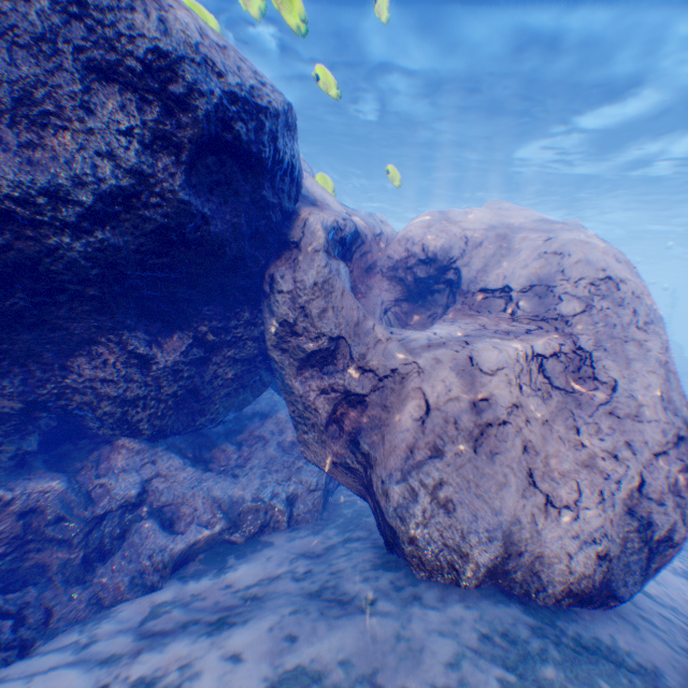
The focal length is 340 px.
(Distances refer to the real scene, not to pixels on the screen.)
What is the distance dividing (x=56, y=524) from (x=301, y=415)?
3774mm

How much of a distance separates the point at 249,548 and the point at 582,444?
490 cm

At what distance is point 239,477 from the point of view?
6.13 meters

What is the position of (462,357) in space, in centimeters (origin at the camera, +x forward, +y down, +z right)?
(448, 18, 155)

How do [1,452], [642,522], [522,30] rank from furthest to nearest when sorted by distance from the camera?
1. [522,30]
2. [1,452]
3. [642,522]

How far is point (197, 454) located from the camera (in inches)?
250

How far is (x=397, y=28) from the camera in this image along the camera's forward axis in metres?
10.6

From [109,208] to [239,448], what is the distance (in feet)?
15.9

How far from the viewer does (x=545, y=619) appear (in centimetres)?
330

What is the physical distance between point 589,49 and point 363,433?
1397cm

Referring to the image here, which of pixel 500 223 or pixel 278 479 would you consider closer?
pixel 278 479

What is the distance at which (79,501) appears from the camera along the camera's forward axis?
16.8ft

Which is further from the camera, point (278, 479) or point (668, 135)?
point (668, 135)

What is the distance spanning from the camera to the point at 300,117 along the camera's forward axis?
16969 mm

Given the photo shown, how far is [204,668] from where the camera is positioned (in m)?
2.77

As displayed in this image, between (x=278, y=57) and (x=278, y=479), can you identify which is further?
(x=278, y=57)

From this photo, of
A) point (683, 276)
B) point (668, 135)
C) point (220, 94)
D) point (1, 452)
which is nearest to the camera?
point (220, 94)

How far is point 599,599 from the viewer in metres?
3.60

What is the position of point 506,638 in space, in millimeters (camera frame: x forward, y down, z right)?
(3014, 2576, 1427)

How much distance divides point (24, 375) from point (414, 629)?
4.86 meters

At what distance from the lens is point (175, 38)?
9.80ft

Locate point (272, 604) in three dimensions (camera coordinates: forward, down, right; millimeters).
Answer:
(3508, 2658, -729)

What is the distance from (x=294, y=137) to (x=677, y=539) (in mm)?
6515
